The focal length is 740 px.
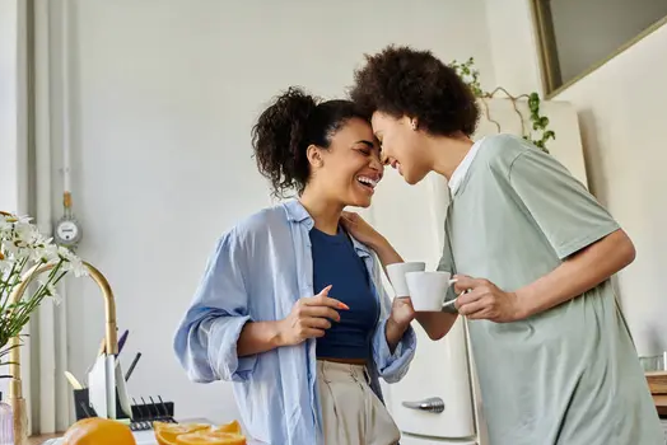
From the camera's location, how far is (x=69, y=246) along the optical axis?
272cm

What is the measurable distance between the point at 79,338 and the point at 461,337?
4.52 ft

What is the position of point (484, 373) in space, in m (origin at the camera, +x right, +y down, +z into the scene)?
(0.28, 0.28, 1.36)

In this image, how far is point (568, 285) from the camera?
123cm

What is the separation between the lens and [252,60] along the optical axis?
316 centimetres

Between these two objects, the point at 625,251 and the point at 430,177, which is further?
the point at 430,177

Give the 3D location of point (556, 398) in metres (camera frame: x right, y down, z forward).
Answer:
(0.37, 0.29, 1.22)

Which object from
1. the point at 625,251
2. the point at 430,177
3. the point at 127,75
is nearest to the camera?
the point at 625,251

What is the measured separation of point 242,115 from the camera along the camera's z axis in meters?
3.09

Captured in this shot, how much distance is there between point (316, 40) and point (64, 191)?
1.27m

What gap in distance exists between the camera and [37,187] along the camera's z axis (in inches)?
108

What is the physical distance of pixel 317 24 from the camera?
10.8 ft

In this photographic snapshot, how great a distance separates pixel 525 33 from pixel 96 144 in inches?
74.9

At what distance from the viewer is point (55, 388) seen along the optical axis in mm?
2613

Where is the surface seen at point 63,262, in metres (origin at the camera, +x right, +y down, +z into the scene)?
(-0.54, 0.08, 1.48)

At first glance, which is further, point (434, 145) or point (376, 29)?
point (376, 29)

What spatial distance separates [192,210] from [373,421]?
169 centimetres

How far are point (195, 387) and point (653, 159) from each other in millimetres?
1845

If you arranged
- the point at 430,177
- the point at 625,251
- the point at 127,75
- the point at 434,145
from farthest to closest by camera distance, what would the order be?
1. the point at 127,75
2. the point at 430,177
3. the point at 434,145
4. the point at 625,251

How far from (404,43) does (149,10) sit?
1150mm

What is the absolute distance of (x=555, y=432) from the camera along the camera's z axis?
1213mm

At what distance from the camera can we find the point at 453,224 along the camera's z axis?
1466 millimetres
